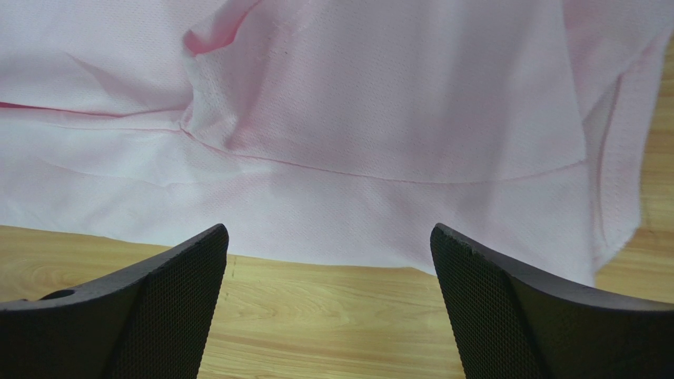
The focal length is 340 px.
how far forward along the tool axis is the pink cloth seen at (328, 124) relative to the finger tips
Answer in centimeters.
~5.8 cm.
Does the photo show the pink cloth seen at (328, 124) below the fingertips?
No.
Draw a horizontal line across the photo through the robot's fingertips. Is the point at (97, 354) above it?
No.
